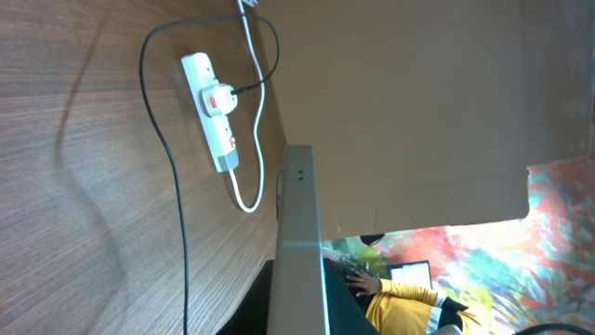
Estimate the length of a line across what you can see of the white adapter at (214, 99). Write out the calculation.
Actual size ≈ 20.3 cm
Opposite edges: (200, 53), (236, 166)
Size in the image = √((236 − 200)² + (166 − 53)²) = 119 px
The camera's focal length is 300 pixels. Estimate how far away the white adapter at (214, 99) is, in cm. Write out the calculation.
Depth = focal length × actual size ÷ size in the image = 300 × 20.3 ÷ 119 = 51.2 cm
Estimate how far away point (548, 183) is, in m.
2.137
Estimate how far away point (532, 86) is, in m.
0.747
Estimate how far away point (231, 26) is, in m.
0.682
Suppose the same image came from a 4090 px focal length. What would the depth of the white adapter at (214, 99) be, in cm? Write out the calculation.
Depth = focal length × actual size ÷ size in the image = 4090 × 20.3 ÷ 119 = 697.7 cm
